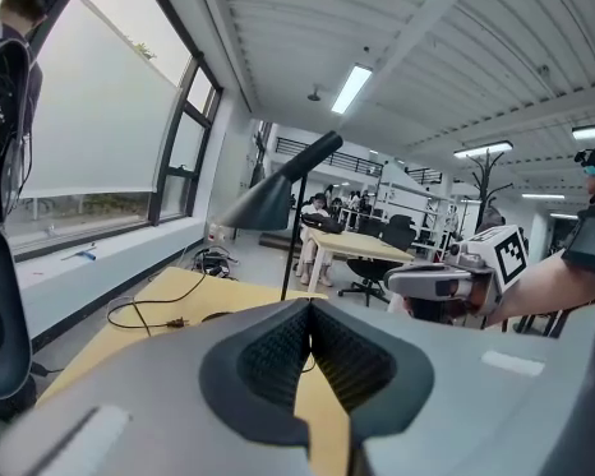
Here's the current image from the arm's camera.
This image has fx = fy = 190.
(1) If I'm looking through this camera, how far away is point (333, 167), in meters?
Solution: The camera is 4.4 m from point (333, 167).
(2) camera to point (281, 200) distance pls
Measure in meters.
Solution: The depth is 0.4 m.
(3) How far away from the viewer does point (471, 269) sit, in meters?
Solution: I'd estimate 0.2 m.
